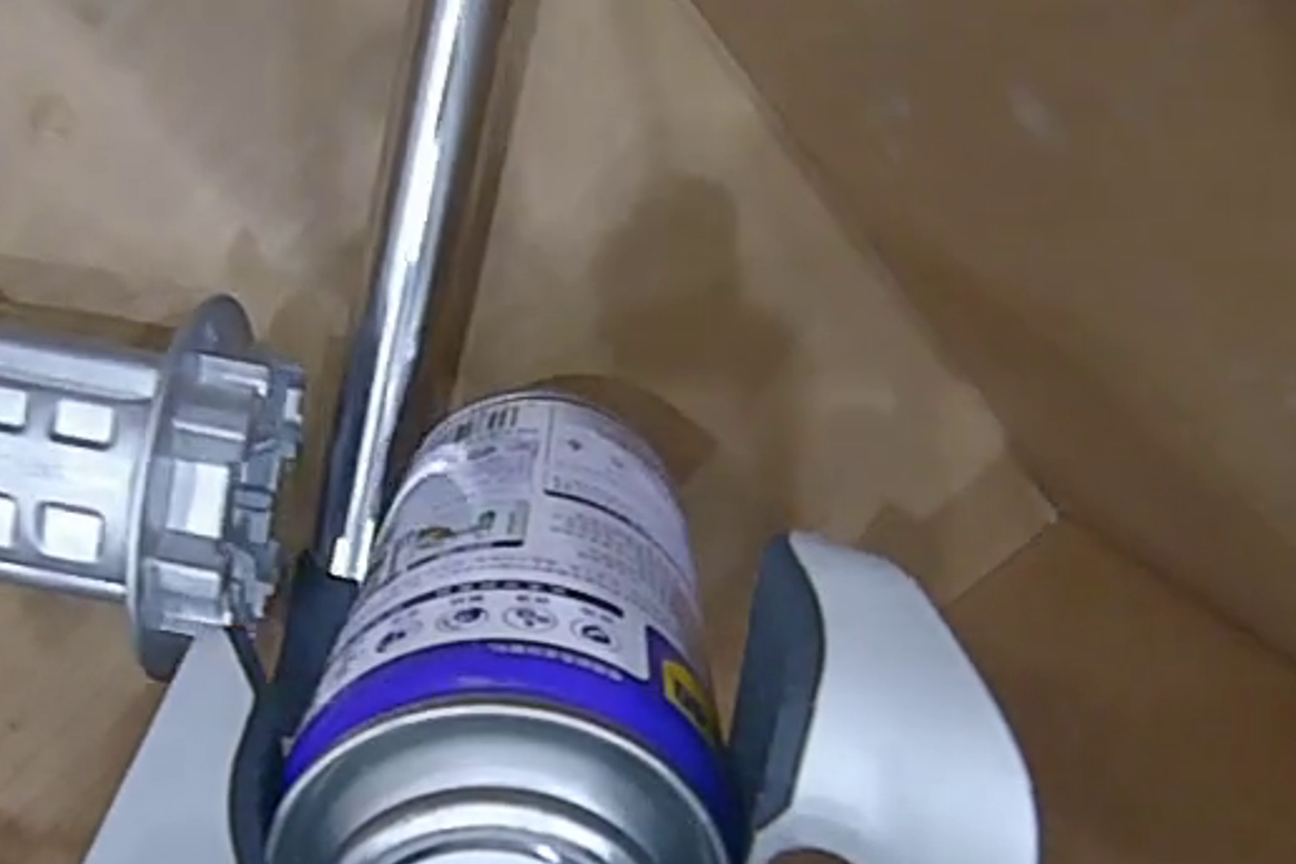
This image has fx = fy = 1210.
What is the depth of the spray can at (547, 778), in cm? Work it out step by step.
Real size ~ 3.8 cm
Edges: (272, 832), (718, 746)
Size in pixels = sqrt((718 - 272)**2 + (832 - 746)**2) = 454 px
Depth = focal length * real size / size in pixels = 1210 * 3.8 / 454 = 10.1 cm
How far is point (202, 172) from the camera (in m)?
0.19
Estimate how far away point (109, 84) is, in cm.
18.6
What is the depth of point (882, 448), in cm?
22.0
